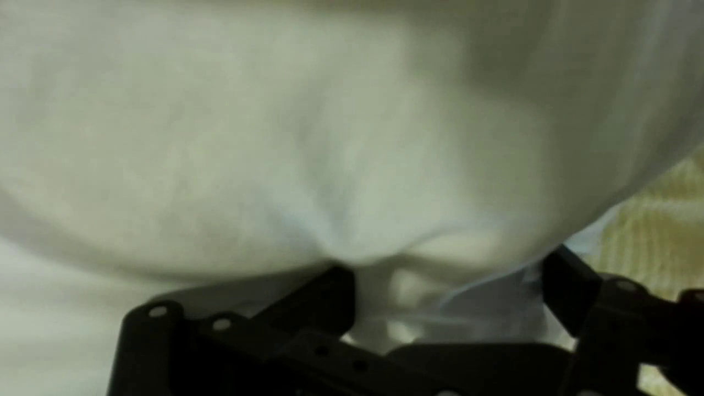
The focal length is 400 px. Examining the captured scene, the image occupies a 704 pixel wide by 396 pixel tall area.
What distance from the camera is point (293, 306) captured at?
0.359 feet

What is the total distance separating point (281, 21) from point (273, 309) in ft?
0.247

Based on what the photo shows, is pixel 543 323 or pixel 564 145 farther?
pixel 543 323

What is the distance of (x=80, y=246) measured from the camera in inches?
4.60

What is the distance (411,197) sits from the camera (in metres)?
0.116

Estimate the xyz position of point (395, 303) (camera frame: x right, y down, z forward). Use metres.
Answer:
(0.014, 0.034, 0.134)

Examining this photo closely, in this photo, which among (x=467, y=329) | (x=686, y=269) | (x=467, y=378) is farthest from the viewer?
(x=686, y=269)

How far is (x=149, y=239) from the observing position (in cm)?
11.7

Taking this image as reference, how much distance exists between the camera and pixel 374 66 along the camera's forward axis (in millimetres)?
105

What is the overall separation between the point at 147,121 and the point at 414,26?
0.074 metres

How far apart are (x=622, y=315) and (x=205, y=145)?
0.372ft

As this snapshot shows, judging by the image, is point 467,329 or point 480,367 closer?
point 480,367

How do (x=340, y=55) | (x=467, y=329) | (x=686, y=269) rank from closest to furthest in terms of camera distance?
(x=340, y=55) → (x=467, y=329) → (x=686, y=269)

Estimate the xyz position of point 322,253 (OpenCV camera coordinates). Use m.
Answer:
(-0.010, 0.016, 0.125)

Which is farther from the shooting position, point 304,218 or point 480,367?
point 304,218

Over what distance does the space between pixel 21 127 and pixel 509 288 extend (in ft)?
0.506

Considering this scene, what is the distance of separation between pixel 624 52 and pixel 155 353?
140 millimetres

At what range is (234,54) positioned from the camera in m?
0.103

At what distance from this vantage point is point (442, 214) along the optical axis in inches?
4.64

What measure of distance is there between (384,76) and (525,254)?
0.069 metres

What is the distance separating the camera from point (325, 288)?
0.390 ft

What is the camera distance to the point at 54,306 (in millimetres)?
125

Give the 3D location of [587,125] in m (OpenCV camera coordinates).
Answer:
(0.065, -0.021, 0.113)
